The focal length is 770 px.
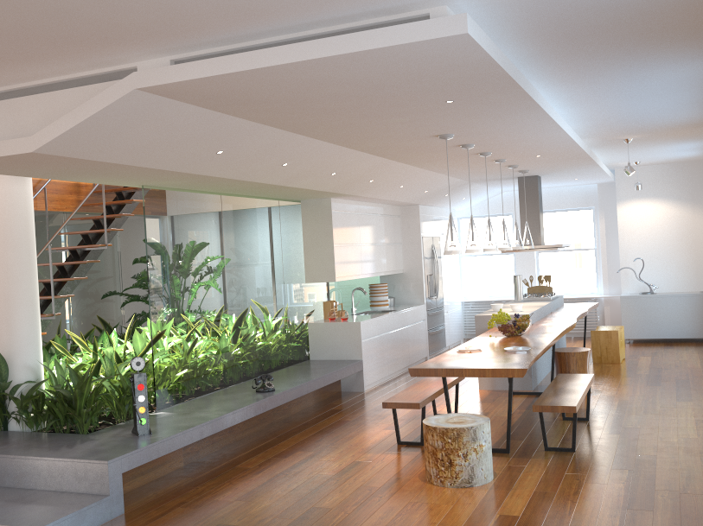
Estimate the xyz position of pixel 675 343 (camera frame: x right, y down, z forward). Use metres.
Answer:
(4.81, 1.19, 11.36)

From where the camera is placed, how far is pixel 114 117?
431 centimetres

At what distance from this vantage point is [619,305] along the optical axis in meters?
12.5

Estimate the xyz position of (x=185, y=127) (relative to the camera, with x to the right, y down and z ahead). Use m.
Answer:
(-1.05, -0.86, 4.85)

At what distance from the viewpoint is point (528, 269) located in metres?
13.1

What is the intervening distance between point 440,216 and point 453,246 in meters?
5.94

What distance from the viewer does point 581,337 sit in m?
12.8

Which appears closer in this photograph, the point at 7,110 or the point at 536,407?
the point at 7,110

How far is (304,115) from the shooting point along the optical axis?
508 cm

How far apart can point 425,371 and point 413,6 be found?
2.98 meters

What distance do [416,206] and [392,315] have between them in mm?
2037

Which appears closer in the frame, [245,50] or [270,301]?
[245,50]

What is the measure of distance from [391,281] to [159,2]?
829 cm

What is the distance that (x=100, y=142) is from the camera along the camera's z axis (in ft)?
15.0

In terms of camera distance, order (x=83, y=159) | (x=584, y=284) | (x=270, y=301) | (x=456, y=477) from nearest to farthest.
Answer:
(x=83, y=159), (x=456, y=477), (x=270, y=301), (x=584, y=284)

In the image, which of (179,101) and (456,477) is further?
(456,477)

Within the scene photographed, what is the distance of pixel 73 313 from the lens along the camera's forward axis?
353 inches

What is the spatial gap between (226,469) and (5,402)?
181 cm

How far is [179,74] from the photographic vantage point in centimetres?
395

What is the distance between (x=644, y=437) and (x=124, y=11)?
16.3ft

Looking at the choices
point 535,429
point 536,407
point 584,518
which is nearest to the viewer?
point 584,518

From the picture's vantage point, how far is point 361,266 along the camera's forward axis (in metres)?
9.71

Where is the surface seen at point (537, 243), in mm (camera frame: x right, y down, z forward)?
(2533, -271, 10436)
